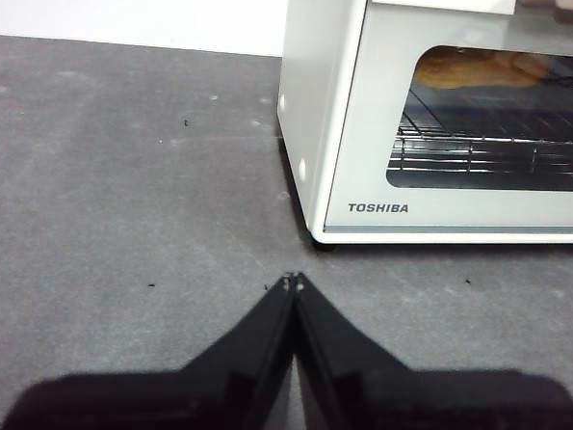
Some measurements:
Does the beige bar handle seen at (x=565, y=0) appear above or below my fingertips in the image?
above

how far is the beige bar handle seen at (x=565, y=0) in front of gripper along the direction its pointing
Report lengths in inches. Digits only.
4

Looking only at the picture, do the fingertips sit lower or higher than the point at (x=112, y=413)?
higher

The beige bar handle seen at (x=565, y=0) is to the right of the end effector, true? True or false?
true

